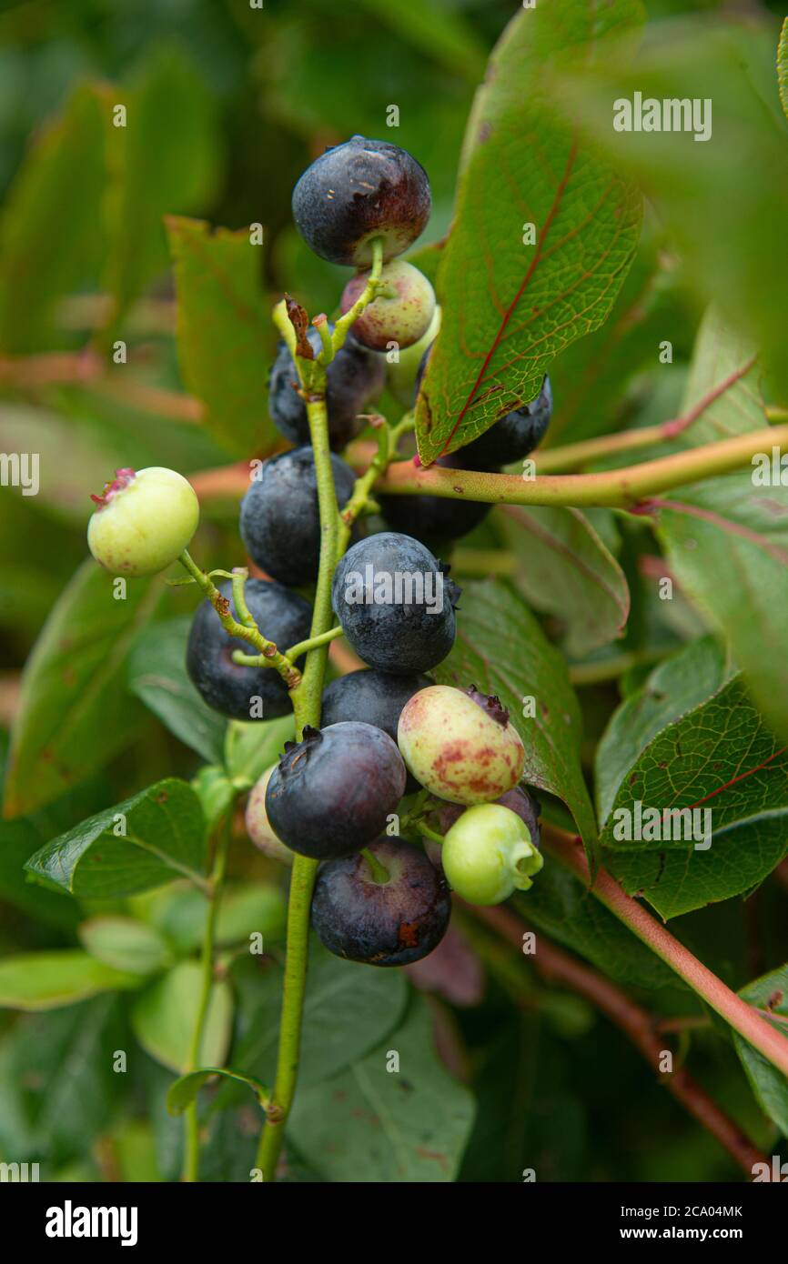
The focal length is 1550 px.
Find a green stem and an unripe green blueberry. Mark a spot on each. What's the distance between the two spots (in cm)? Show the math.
Green stem: at (308, 716), depth ≈ 14.8 cm
Unripe green blueberry: at (460, 745), depth ≈ 14.1 cm
Difference in the image plane ≈ 1.4 cm
Depth difference = 14.8 − 14.1 = 0.7 cm
Straight-line distance = √(difference in the image plane² + depth difference²) = √(1.4² + 0.7²) = 1.6 cm
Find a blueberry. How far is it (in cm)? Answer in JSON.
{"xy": [395, 603], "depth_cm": 14.4}
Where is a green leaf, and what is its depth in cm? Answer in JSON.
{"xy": [516, 681], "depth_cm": 16.7}
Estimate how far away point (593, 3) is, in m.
0.142
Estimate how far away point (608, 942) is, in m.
0.169
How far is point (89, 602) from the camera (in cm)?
21.2
